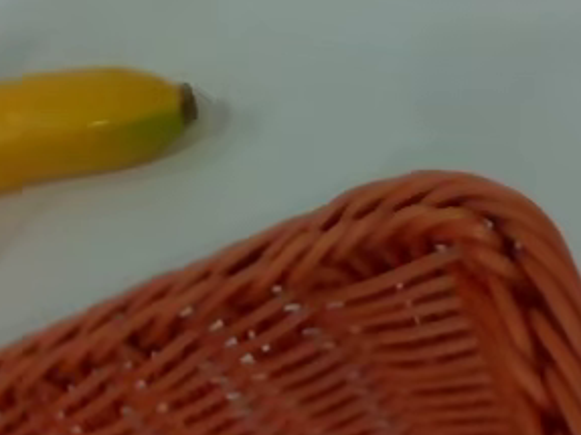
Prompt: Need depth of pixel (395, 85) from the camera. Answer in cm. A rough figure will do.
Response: About 40 cm from the camera.

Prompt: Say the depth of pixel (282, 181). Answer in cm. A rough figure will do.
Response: Roughly 40 cm.

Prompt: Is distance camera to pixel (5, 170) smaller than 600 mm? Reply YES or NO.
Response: YES

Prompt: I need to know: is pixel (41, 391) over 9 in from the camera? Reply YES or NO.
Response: YES

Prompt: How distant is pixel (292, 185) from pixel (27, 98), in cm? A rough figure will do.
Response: Approximately 10 cm.

